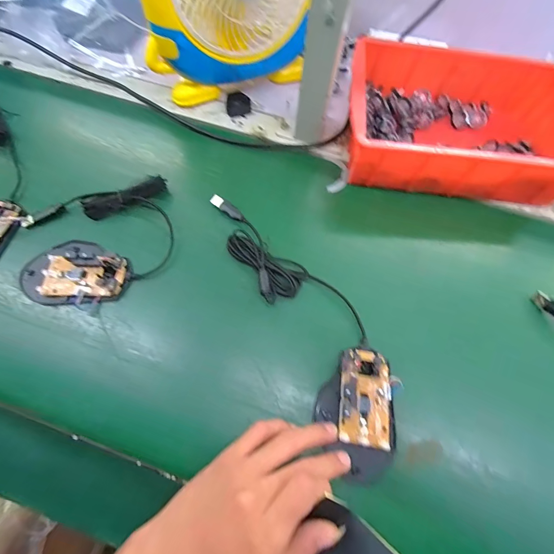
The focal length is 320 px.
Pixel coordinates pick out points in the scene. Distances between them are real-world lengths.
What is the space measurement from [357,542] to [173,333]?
0.243 m

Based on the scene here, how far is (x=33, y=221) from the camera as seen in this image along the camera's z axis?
0.365m

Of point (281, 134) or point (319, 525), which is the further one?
point (281, 134)

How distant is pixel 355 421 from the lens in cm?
29.9

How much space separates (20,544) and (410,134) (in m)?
0.747

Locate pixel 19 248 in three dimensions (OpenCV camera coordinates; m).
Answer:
(-0.288, -0.035, 0.355)

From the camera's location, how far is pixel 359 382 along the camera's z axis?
312mm

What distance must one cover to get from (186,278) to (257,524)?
0.231 m

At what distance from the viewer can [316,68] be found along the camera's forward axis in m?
0.336

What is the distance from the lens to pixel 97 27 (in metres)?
0.497

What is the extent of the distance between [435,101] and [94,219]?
0.507 meters

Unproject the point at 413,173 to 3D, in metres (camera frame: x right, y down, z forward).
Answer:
(0.173, -0.133, 0.388)

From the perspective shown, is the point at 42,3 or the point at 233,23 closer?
the point at 233,23

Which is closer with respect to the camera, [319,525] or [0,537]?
[319,525]

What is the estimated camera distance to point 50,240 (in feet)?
1.173

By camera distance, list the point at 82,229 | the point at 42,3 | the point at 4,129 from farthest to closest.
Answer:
1. the point at 42,3
2. the point at 4,129
3. the point at 82,229

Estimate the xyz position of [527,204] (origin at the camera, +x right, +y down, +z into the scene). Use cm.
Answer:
(27.9, -8.3, 34.3)

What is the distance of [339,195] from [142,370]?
0.341 meters

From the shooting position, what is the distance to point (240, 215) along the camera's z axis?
38.0 cm

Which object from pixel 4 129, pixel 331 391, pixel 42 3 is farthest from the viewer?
pixel 42 3

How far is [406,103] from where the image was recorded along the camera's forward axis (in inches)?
17.31

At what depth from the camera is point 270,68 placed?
18.23 inches

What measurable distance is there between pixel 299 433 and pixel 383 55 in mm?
493
